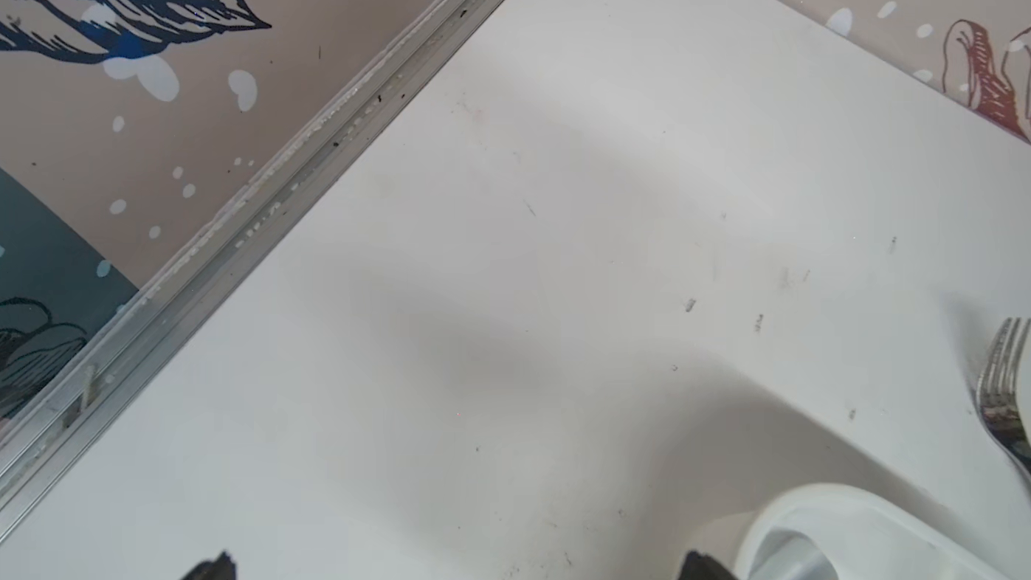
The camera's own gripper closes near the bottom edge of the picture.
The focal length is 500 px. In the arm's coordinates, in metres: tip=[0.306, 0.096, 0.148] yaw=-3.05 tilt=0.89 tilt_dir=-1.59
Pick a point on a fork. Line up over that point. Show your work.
Fork: at (995, 395)
Where the gripper would land: (416, 551)
Offset right in the image ≈ 0.314 m
Offset up in the image ≈ 0.070 m
Image right, in the arm's axes = (cos(yaw), sin(yaw)) = (cos(-3.05), sin(-3.05)) = (-0.996, -0.091)
Image up, in the arm's axes = (-sin(yaw), cos(yaw)) = (0.091, -0.996)
Move = offset right × image right + offset up × image up = 0.314 × (-0.996, -0.091) + 0.070 × (0.091, -0.996) = (-0.306, -0.098) m
New position = tip + move = (0.306, 0.096) + (-0.306, -0.098) = (0.000, -0.002) m
Length of the move = √((-0.306)² + (-0.098)²) = 0.321 m
Lined up before the move (within 0.02 m)? 0.321 ≥ 0.02, so no
